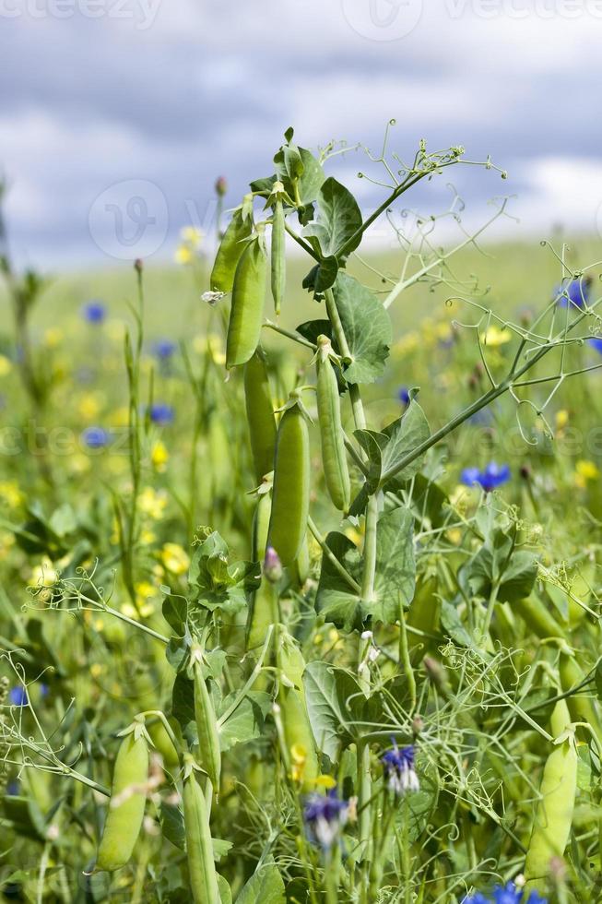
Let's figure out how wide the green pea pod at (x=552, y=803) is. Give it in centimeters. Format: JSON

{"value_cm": 1.4}

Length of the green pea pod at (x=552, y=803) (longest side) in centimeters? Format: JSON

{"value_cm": 7.8}

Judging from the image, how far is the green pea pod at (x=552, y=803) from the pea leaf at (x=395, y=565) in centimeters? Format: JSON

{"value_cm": 12.1}

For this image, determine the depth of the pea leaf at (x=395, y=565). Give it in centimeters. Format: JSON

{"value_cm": 58.4}

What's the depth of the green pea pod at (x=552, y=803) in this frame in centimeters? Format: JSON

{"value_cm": 53.8}

